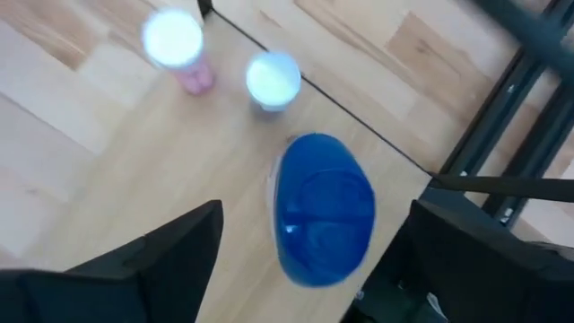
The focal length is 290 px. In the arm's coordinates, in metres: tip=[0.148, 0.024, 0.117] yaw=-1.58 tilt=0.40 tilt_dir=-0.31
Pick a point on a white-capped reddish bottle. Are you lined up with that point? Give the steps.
White-capped reddish bottle: pixel (172, 35)
Spot straight below the gripper: (284, 188)
Error right in the image: about -0.062 m
Error up in the image: about 0.076 m
Image right, in the arm's axes = (cos(yaw), sin(yaw)) = (cos(-1.58), sin(-1.58)) = (-0.009, -1.000)
Image up, in the arm's axes = (-sin(yaw), cos(yaw)) = (1.000, -0.009)
Move = error right * image right + error up * image up = -0.062 * (-0.009, -1.000) + 0.076 * (1.000, -0.009) = (0.077, 0.061) m
New position = tip + move = (0.148, 0.024) + (0.077, 0.061) = (0.225, 0.085) m
Distance to move = sqrt(0.077^2 + 0.061^2) = 0.098 m
Lined up (within 0.02 m)? 0.098 >= 0.02, so no
